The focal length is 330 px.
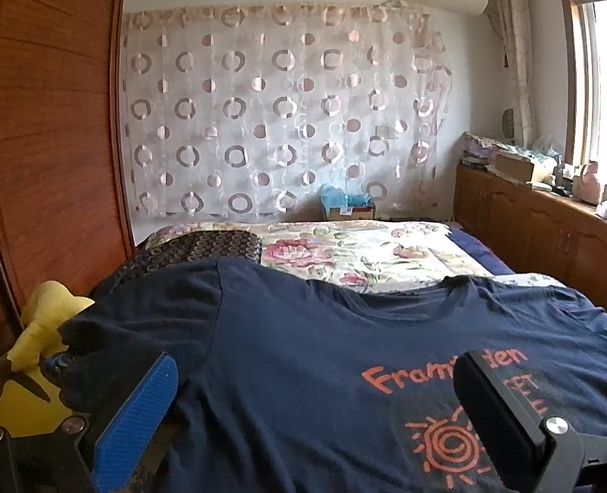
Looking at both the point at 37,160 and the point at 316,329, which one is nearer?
the point at 316,329

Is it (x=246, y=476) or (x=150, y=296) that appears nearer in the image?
(x=246, y=476)

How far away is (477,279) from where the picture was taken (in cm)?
43.7

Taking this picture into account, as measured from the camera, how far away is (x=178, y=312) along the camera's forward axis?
0.276 meters

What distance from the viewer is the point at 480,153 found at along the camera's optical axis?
1.939 metres

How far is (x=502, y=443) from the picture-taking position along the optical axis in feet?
0.217

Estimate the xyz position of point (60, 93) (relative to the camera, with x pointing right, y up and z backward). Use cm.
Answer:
(-66.0, 42.7, -65.4)

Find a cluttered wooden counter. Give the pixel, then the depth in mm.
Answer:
(559, 220), 1282 mm

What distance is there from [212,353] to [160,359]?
141mm

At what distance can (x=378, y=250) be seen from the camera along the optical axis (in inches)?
48.38

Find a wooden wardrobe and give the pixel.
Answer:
[17, 129]

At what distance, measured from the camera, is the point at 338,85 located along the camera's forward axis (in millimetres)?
1885

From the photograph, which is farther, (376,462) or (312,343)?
(312,343)

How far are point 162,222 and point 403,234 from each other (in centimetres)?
151.5

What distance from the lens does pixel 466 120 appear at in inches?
80.10

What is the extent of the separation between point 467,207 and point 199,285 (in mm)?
2173

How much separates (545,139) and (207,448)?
2357mm

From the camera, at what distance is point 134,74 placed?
166.1cm

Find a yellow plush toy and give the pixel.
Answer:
(28, 381)

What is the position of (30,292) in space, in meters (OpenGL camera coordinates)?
(-0.626, -0.093, -0.566)
